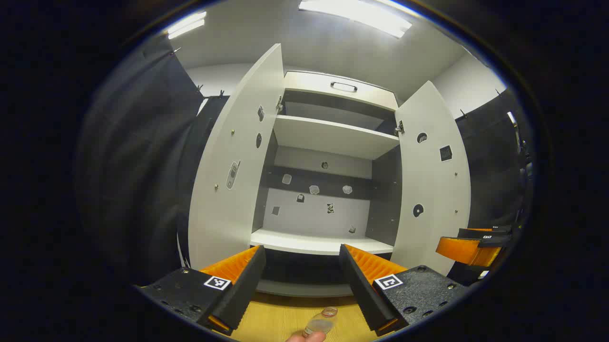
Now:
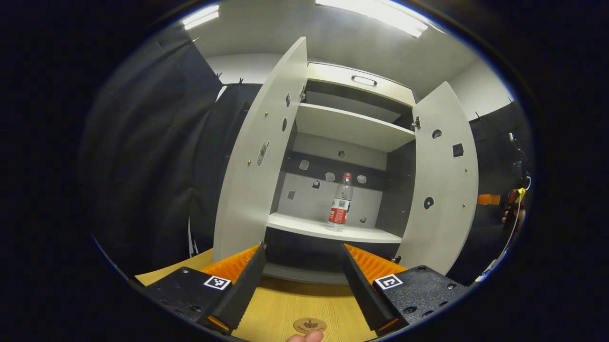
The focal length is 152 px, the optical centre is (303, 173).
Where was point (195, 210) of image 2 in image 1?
[182, 227]
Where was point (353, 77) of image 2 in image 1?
[332, 83]
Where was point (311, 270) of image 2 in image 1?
[303, 285]
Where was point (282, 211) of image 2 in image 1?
[267, 227]
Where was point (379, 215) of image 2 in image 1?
[369, 225]
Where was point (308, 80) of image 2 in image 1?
[286, 90]
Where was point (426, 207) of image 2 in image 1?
[416, 215]
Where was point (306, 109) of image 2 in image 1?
[284, 122]
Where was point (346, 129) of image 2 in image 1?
[327, 139]
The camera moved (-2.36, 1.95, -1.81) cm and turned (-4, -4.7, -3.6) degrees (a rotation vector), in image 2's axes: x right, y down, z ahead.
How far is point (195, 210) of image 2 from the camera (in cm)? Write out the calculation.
Match in image 1: (182, 227)
Lens distortion: too large to triangulate
Depth by eye: about 80.7 cm
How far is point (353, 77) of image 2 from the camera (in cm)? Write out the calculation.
Match in image 1: (332, 83)
Lens distortion: too large to triangulate
Depth by eye: about 50.8 cm
